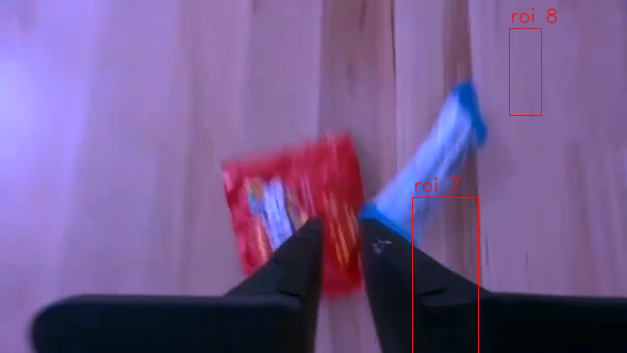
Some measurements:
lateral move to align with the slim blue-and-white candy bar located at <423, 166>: right by 41 mm
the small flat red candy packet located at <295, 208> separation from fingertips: 54 mm
